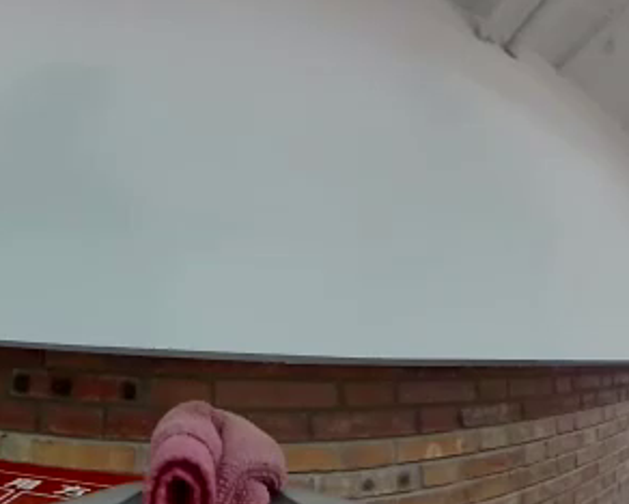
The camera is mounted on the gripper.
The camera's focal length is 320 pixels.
Relative to the camera, the spot at pixel x=149, y=334 sits at a depth of 38.4 centimetres.
Of the pair the spot at pixel x=438, y=179 and the spot at pixel x=160, y=360, the one farther out is the spot at pixel x=438, y=179.
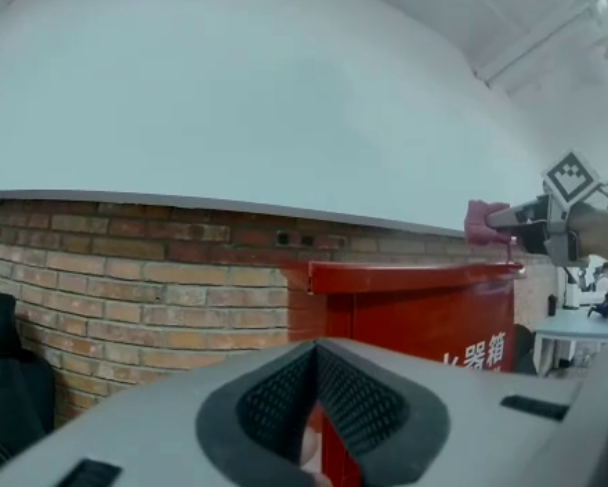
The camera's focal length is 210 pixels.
Relative to the camera, the spot at pixel x=217, y=325 sits at a depth of 52.7 centimetres.
Of the pair the spot at pixel x=194, y=183 and the spot at pixel x=333, y=356, the one farther out is the spot at pixel x=194, y=183.
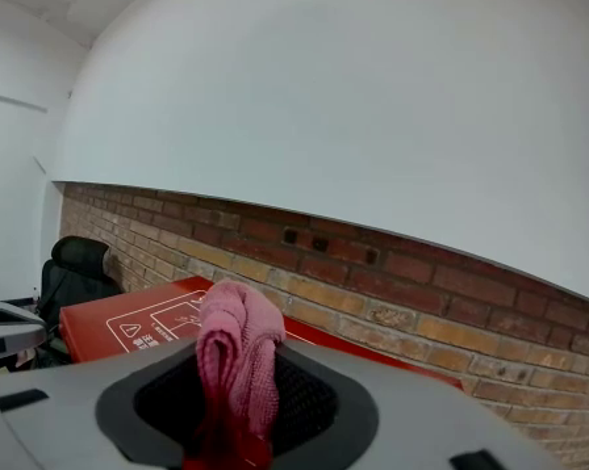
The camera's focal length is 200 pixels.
Relative to the camera, the spot at pixel x=178, y=68 sits at a depth of 46.1 centimetres.
Of the pair the spot at pixel x=251, y=256 and the spot at pixel x=374, y=93, the one farther out is the spot at pixel x=251, y=256.
